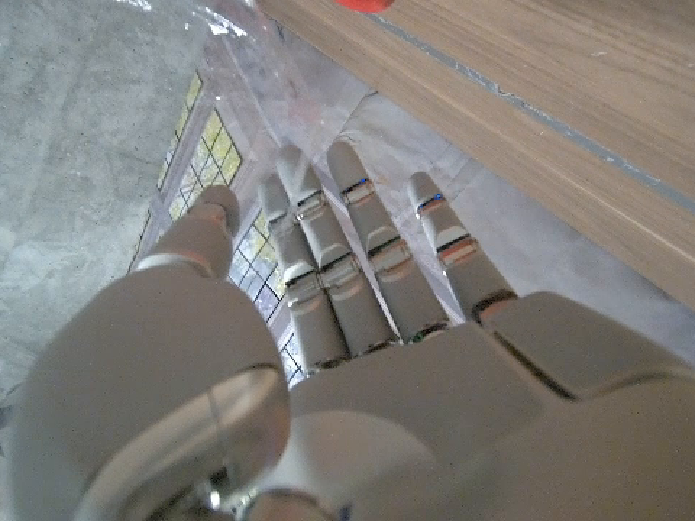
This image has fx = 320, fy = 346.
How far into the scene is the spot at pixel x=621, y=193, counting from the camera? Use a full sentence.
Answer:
The spot at pixel x=621, y=193 appears at a camera distance of 30.9 centimetres.
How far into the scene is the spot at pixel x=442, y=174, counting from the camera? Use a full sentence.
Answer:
The spot at pixel x=442, y=174 appears at a camera distance of 57.5 centimetres.
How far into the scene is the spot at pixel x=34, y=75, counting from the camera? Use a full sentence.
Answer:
The spot at pixel x=34, y=75 appears at a camera distance of 70.9 centimetres.
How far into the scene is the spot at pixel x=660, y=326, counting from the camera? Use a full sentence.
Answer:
The spot at pixel x=660, y=326 appears at a camera distance of 46.0 centimetres.
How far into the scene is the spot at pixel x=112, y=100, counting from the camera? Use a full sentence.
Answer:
The spot at pixel x=112, y=100 appears at a camera distance of 84.7 centimetres.
